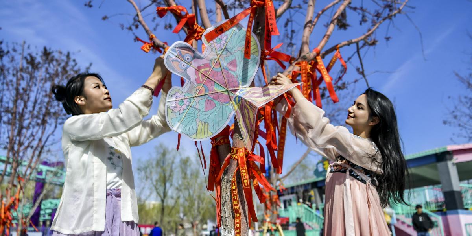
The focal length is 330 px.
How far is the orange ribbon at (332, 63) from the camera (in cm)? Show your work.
Endpoints: (338, 44), (335, 83)
True span: about 33.0 cm
Span in the image = sqrt((338 - 335)^2 + (83 - 44)^2) = 39 px
Depth = focal length * true span / span in the image = 330 * 33.0 / 39 = 279.2 cm
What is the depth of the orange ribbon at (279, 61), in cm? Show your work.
Endpoints: (262, 75), (291, 56)
True span: about 23.9 cm
Span in the image = sqrt((291 - 262)^2 + (75 - 56)^2) = 35 px
Depth = focal length * true span / span in the image = 330 * 23.9 / 35 = 225.3 cm
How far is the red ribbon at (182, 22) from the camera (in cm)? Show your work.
Endpoints: (157, 6), (191, 44)
True span: about 35.0 cm
Span in the image = sqrt((191 - 157)^2 + (44 - 6)^2) = 51 px
Depth = focal length * true span / span in the image = 330 * 35.0 / 51 = 226.5 cm
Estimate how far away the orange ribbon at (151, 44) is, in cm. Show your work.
Endpoints: (135, 37), (162, 52)
True span: about 22.2 cm
Span in the image = sqrt((162 - 135)^2 + (52 - 37)^2) = 31 px
Depth = focal length * true span / span in the image = 330 * 22.2 / 31 = 236.3 cm
